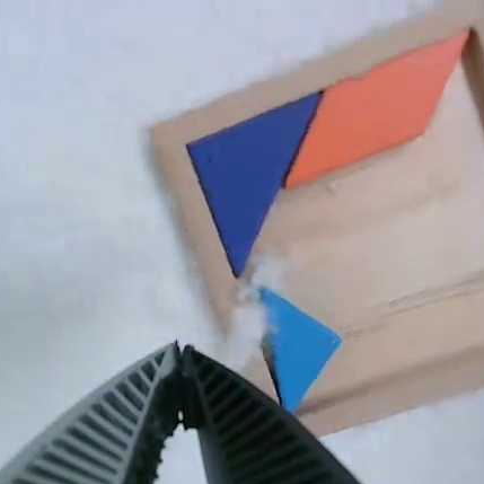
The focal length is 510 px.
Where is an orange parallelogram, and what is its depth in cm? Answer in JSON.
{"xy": [372, 112], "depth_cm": 16.0}
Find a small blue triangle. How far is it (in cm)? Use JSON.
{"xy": [243, 163], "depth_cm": 16.3}
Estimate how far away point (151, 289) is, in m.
0.18
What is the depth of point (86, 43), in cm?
16.6
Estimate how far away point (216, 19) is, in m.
0.16
